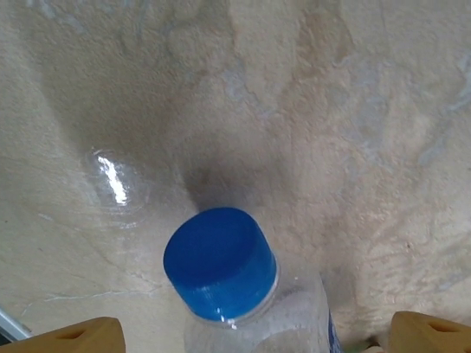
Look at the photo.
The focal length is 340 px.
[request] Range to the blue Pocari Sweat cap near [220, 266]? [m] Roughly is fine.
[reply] Roughly 0.09 m.
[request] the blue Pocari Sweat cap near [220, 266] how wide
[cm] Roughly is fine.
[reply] Something like 3 cm.
